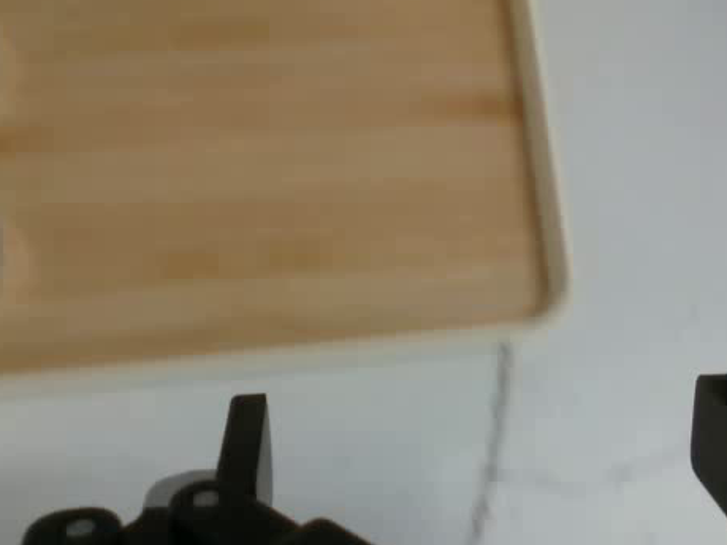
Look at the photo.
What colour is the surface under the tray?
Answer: White with grey veins
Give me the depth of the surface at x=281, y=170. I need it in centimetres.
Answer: Its depth is about 38.8cm.
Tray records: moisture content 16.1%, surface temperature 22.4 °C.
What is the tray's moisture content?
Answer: 16.1%
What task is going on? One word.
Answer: Unclear
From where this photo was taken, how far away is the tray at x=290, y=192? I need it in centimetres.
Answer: The depth is 38.6cm.
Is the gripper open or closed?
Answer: It's open
